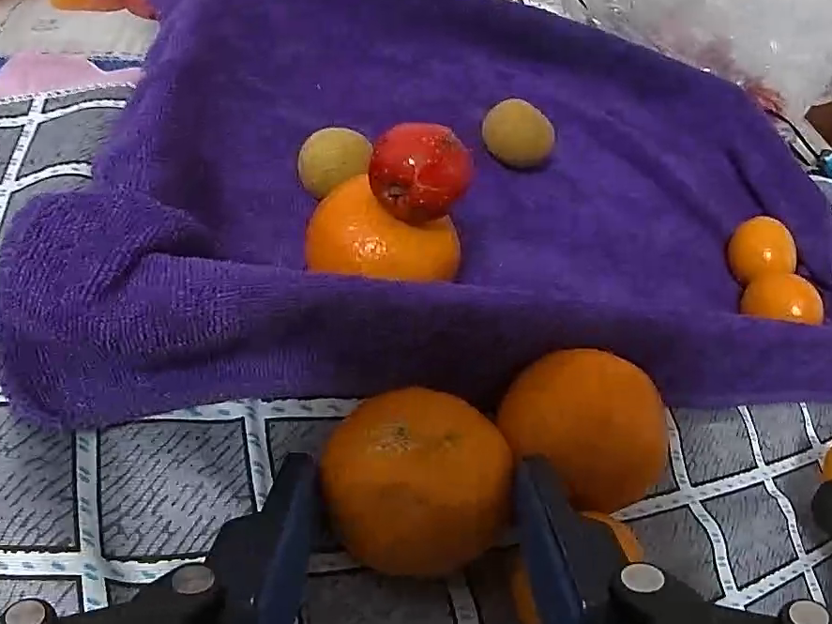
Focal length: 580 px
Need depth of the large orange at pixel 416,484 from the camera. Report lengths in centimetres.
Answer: ~10.7 cm
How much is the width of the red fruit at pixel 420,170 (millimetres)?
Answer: ~23 mm
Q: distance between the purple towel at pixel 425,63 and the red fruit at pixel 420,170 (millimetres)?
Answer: ~158 mm
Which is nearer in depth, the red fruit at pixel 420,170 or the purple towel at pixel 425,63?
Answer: the red fruit
